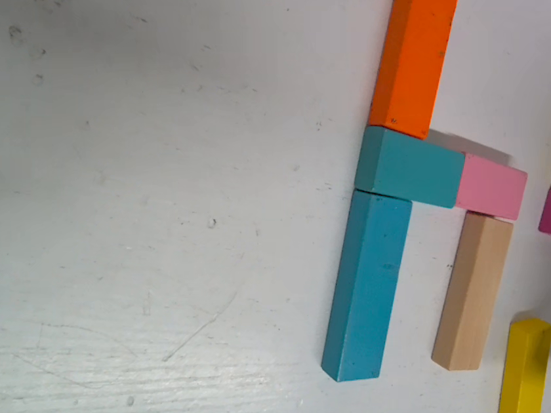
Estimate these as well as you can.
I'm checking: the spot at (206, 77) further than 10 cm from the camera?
Yes.
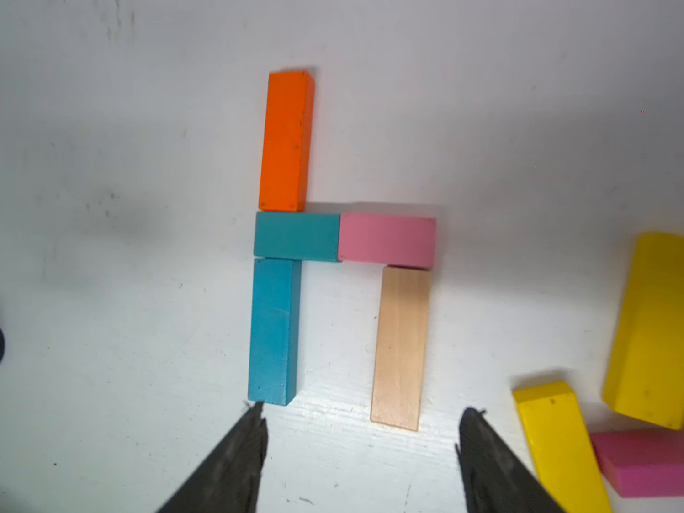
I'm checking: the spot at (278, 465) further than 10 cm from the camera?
Yes.
